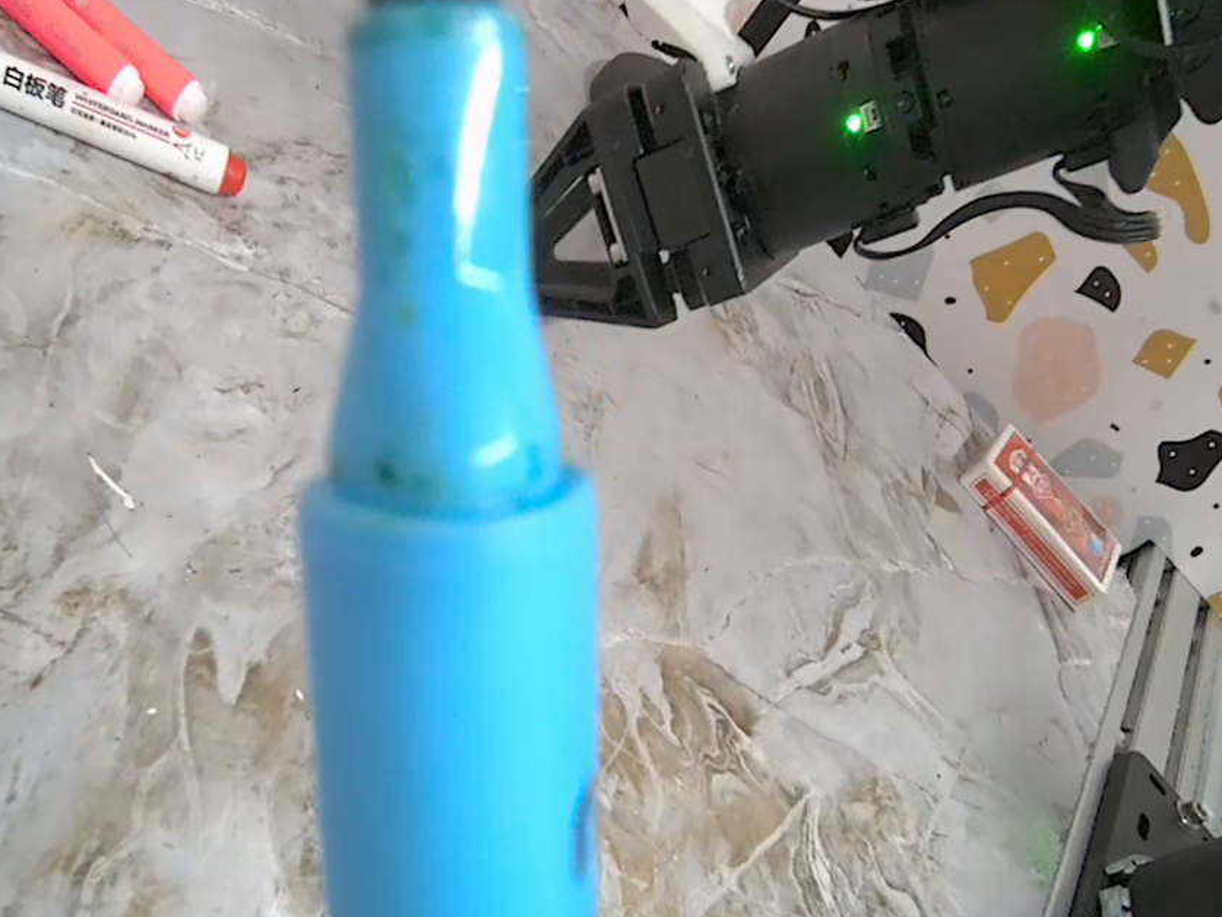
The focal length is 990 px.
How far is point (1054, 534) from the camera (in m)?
0.524
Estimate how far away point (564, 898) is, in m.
0.051
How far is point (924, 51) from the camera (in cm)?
27.4
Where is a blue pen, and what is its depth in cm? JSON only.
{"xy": [448, 521], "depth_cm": 4.5}
